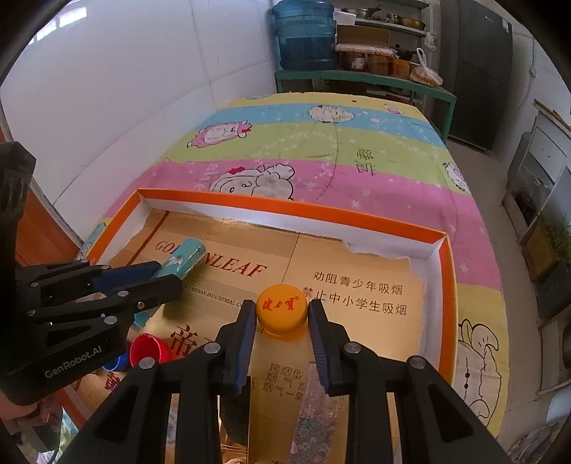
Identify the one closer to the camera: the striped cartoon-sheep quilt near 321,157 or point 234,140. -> striped cartoon-sheep quilt near 321,157
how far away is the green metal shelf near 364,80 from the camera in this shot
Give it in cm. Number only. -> 65.1
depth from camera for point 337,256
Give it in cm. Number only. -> 15.7
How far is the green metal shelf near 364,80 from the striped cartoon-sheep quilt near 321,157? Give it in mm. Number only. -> 761
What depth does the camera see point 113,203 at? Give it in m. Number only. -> 0.263
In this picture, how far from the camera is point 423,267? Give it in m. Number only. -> 0.139
